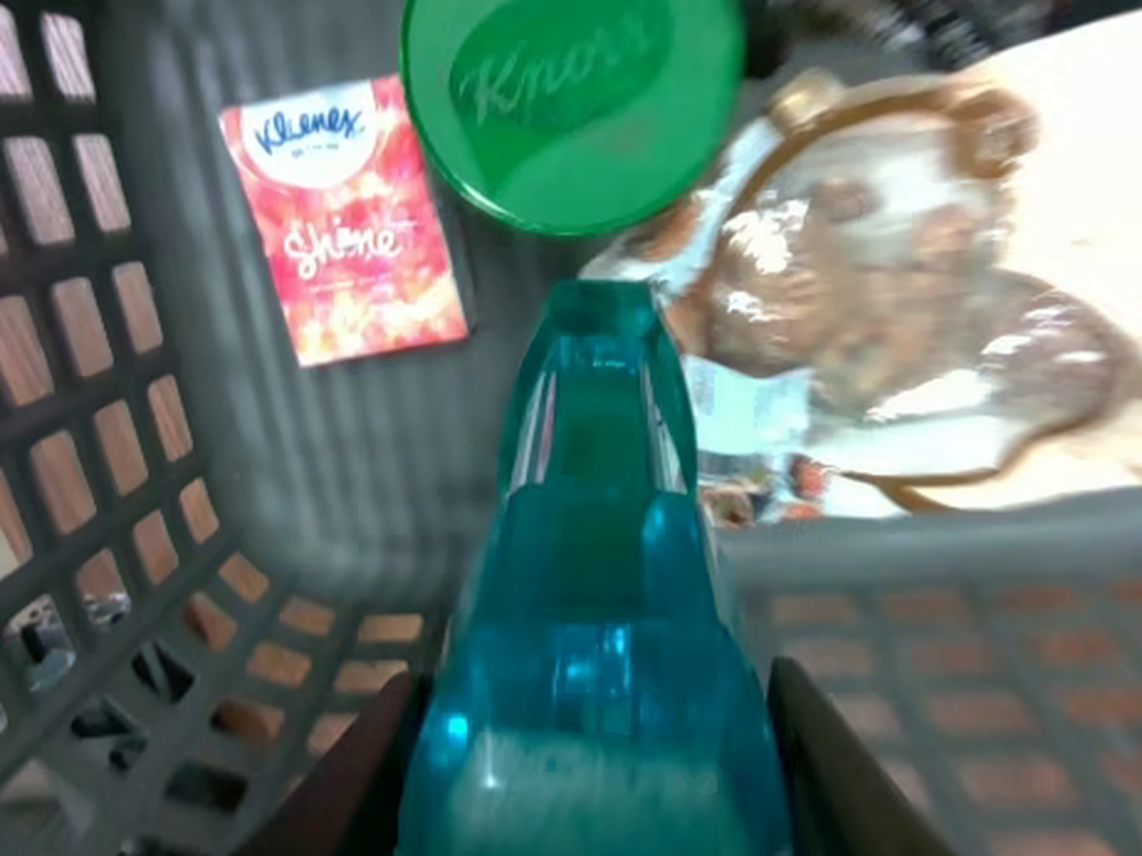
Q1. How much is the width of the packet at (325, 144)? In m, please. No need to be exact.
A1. 0.05 metres

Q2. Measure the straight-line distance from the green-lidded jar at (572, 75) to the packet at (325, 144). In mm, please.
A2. 88 millimetres

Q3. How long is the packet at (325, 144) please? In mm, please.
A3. 70 millimetres

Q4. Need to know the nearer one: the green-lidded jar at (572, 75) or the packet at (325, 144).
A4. the green-lidded jar

